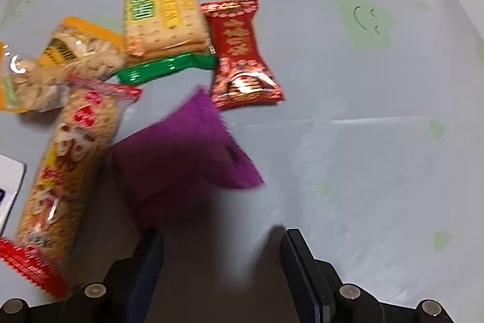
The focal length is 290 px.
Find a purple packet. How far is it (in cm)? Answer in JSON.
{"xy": [184, 155], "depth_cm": 12.6}
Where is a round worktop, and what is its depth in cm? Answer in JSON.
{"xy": [388, 159], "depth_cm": 13.3}
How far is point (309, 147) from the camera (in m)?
0.140
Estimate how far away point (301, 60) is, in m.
0.159
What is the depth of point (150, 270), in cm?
9.6
